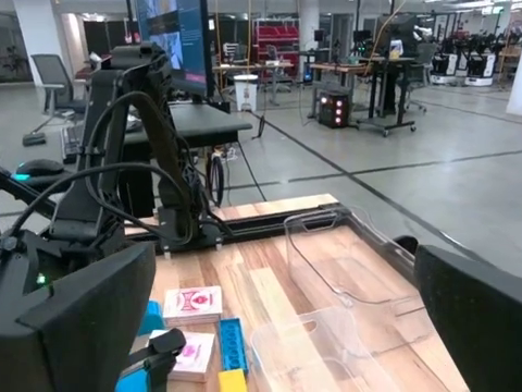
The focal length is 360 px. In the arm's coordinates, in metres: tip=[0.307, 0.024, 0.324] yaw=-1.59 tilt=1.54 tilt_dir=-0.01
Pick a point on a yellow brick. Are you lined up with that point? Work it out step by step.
Yellow brick: pixel (225, 376)
Where the gripper would land if lowered vertically: below the image
Offset right in the image ≈ -0.051 m
Offset up in the image ≈ 0.223 m
Image right, in the arm's axes = (cos(yaw), sin(yaw)) = (cos(-1.59), sin(-1.59)) = (-0.019, -1.000)
Image up, in the arm's axes = (-sin(yaw), cos(yaw)) = (1.000, -0.019)
Move = offset right × image right + offset up × image up = -0.051 × (-0.019, -1.000) + 0.223 × (1.000, -0.019) = (0.224, 0.047) m
Goal = tip + move = (0.307, 0.024) + (0.224, 0.047) = (0.531, 0.071) m
Distance to move = √(0.224² + 0.047²) = 0.229 m
Lined up (within 0.02 m)? 0.229 ≥ 0.02, so no
